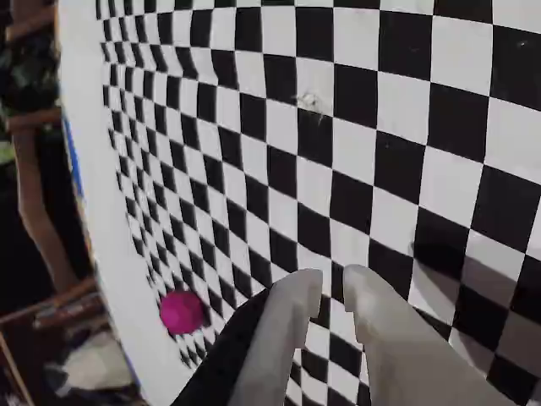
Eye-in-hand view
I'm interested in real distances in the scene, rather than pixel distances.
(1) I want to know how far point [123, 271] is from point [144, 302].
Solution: 51 mm
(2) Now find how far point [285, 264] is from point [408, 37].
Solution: 123 mm
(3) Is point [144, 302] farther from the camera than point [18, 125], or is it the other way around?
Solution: point [18, 125]
